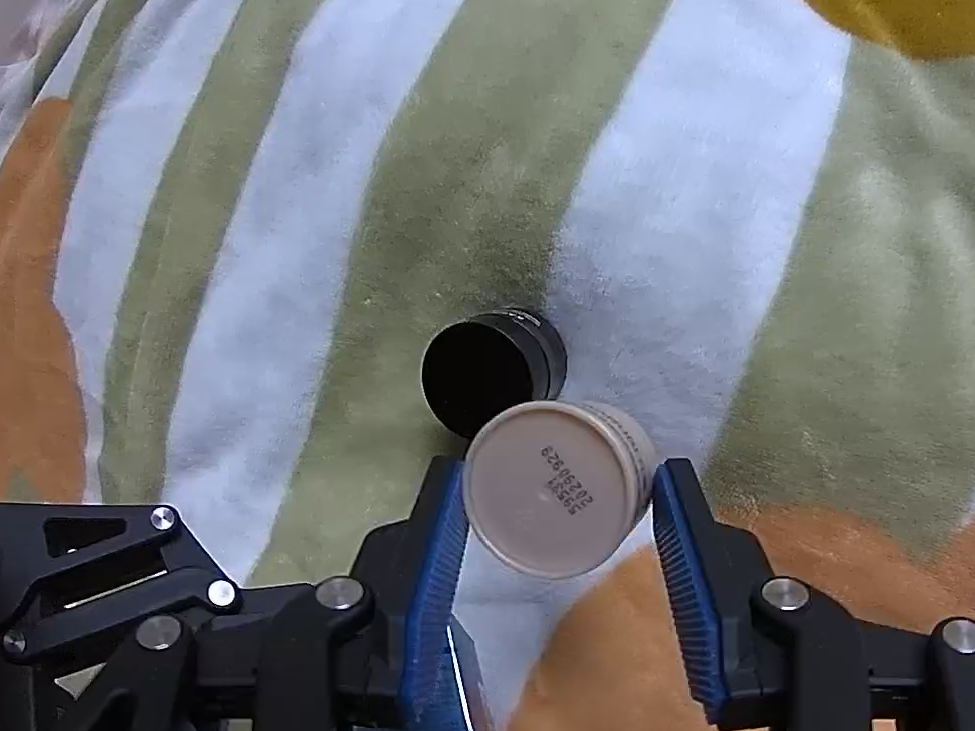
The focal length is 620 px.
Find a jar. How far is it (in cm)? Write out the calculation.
Pixel: (492, 381)
Edge pixels: (427, 401), (557, 333)
Size in pixels = √((557 - 427)² + (401 - 333)²) = 147 px
Physical size ≈ 4.4 cm
Distance from the camera = focal length × physical size / size in pixels = 620 × 4.4 / 147 = 18.6 cm
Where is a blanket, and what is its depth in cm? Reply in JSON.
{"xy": [757, 140], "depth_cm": 17.3}
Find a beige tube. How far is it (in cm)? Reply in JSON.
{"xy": [557, 501], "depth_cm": 11.1}
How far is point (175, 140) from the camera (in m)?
0.236
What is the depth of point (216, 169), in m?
0.229
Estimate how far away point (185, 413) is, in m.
0.227
